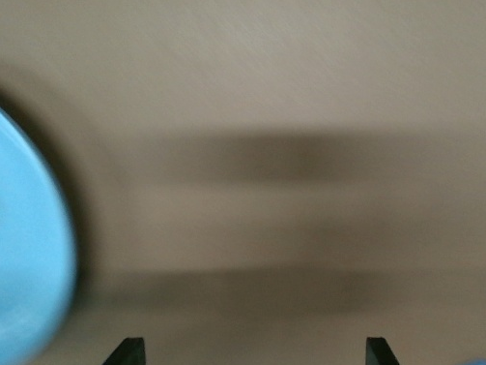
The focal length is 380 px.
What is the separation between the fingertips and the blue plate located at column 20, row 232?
Approx. 16.0 centimetres
